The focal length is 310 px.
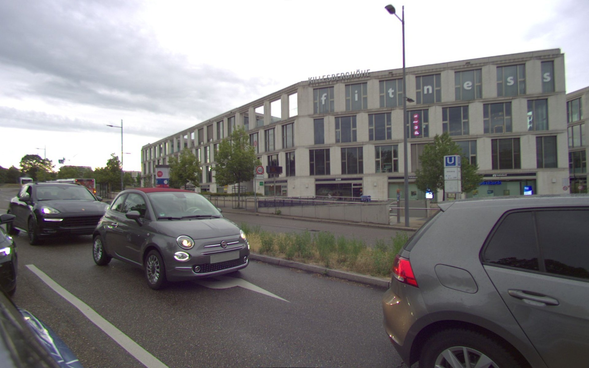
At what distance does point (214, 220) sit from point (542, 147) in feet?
131

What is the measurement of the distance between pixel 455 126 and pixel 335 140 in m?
20.2

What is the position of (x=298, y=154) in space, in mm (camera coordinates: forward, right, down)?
(40862, 1150, -3663)

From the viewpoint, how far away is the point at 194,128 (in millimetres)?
66455

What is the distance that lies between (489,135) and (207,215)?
1483 inches

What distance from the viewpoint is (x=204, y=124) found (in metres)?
62.8

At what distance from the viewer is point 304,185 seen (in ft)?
133

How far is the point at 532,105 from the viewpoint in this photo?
33257 mm

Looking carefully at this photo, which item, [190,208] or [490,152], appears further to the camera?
[490,152]

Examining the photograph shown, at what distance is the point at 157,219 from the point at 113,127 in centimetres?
4050

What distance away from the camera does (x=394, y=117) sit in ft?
122

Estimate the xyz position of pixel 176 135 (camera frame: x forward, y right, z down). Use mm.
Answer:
(74722, -27778, -11403)

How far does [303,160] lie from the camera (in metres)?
40.5

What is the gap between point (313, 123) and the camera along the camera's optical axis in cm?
4044

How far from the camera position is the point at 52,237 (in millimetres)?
8048

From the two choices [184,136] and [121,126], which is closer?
[121,126]

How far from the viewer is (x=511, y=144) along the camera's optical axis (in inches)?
1328

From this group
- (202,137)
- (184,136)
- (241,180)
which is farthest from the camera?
(184,136)

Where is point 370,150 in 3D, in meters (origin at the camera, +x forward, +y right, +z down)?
(38.02, 10.03, -3.93)

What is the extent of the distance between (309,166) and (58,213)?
33871 mm

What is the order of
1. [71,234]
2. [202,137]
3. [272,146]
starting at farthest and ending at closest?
[202,137]
[272,146]
[71,234]

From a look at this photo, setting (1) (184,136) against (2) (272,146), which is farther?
(1) (184,136)

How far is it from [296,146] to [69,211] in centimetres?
3425
